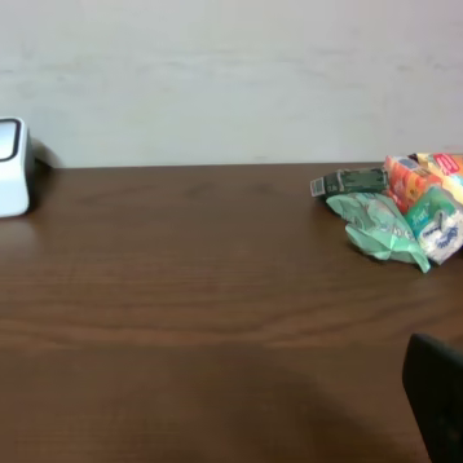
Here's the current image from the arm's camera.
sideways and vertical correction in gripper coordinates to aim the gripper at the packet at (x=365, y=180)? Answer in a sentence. It's 0.204 m right and 0.069 m down.
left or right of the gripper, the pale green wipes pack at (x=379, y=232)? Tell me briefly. Right, I think.
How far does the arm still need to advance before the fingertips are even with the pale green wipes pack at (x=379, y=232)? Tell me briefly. Around 0.286 m to go.
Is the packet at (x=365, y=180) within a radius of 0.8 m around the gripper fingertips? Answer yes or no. Yes.
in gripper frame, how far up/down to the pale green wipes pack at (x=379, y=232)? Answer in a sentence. You'd move 0.093 m down.
